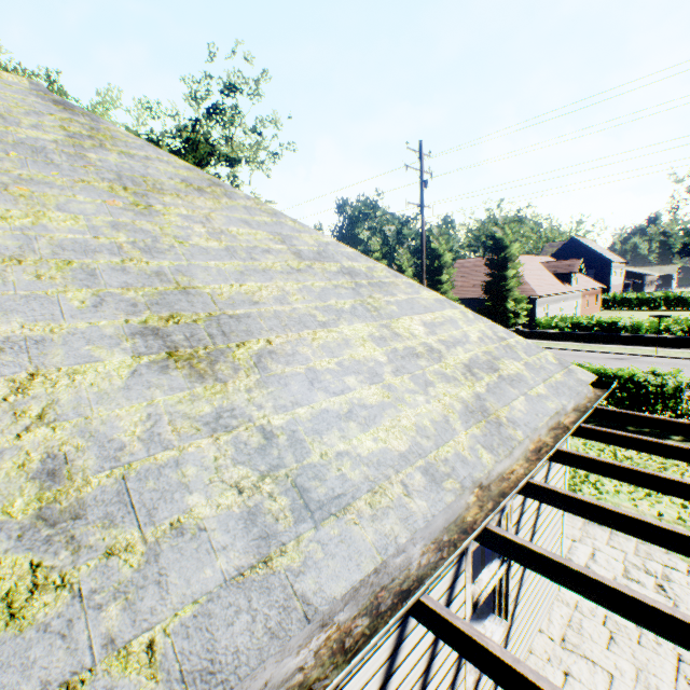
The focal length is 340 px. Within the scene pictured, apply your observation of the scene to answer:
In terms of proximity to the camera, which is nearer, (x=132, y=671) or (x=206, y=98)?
(x=132, y=671)

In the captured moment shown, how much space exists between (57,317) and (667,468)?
12.3 meters

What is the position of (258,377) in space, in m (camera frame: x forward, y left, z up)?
(2.43, 0.61, -0.23)

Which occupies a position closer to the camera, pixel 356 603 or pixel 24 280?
pixel 356 603

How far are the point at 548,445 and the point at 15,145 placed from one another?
6.03 meters

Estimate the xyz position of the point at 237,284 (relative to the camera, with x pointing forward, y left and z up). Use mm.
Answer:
(3154, 981, 557)

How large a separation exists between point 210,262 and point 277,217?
1.71 m

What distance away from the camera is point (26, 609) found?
4.01ft

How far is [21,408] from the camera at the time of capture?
5.54ft

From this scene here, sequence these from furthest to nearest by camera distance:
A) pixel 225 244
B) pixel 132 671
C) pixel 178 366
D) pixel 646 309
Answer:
pixel 646 309
pixel 225 244
pixel 178 366
pixel 132 671

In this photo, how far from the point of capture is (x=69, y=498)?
150cm

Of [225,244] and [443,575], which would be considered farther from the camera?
[225,244]

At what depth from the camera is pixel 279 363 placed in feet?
8.59

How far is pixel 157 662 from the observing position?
4.12 feet

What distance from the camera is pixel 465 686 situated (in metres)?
3.32

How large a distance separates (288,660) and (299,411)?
126cm

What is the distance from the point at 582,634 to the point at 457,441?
452cm

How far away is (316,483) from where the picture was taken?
202cm

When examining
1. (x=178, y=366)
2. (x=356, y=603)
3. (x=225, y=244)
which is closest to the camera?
(x=356, y=603)

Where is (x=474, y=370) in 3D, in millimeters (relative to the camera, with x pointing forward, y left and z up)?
(3732, -1405, -274)

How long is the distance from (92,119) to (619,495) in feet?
39.1

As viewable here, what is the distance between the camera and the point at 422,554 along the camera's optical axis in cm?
214

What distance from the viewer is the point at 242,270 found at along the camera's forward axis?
3352 millimetres
